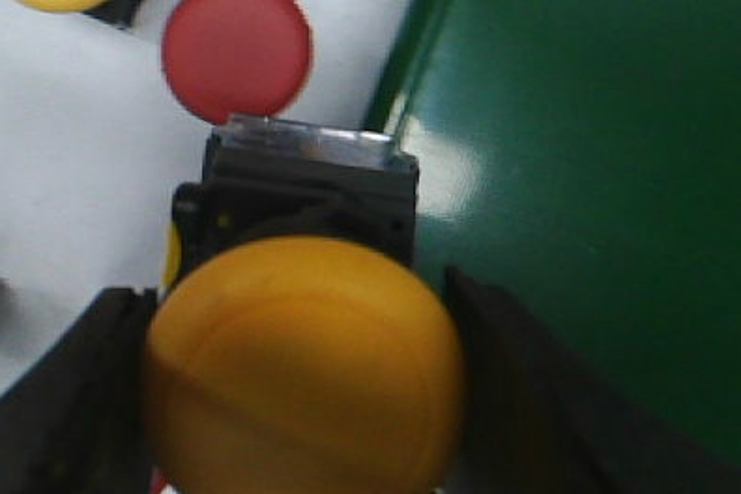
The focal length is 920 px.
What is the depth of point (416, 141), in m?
0.238
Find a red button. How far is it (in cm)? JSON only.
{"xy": [238, 34], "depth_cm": 22.9}
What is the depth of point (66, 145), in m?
0.301
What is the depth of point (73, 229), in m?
0.303
